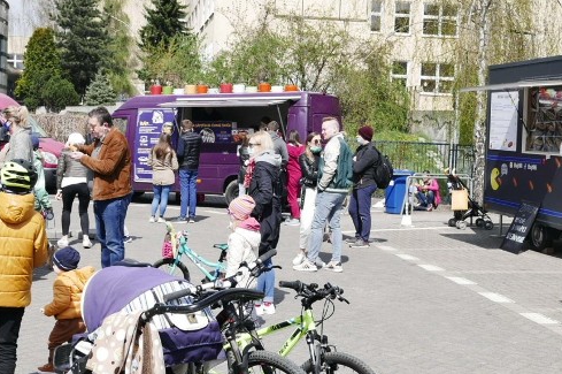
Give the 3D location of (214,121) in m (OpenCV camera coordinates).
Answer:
(-1.59, -1.56, 20.97)

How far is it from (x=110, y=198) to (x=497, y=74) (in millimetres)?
9214

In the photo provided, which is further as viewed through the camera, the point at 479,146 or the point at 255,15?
the point at 255,15

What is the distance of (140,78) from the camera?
50.8 m

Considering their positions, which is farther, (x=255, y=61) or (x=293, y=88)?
(x=255, y=61)

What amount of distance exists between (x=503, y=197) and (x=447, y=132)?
38.0 feet

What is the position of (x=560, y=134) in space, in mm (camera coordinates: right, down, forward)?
(4391, -832, 14054)

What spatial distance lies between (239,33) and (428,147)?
1232 cm

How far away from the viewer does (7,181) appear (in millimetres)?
5189

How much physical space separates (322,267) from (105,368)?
8.10 m

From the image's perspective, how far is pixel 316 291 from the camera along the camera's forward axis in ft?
15.6

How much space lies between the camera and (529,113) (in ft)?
49.3

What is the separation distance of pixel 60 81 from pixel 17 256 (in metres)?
52.3

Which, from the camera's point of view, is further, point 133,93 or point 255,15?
point 133,93

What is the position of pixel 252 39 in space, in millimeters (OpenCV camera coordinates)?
(-1045, -5332, 31909)

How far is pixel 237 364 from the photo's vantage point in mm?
4455

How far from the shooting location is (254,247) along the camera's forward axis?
25.8 ft

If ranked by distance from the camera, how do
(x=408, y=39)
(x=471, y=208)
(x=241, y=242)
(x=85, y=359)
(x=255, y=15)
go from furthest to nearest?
(x=255, y=15) → (x=408, y=39) → (x=471, y=208) → (x=241, y=242) → (x=85, y=359)

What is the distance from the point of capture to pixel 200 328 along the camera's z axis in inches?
168

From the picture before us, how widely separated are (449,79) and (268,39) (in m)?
9.01

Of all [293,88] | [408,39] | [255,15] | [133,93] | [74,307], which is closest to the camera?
[74,307]

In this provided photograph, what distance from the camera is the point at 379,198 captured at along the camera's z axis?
23.2 m

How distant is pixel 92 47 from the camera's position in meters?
59.2
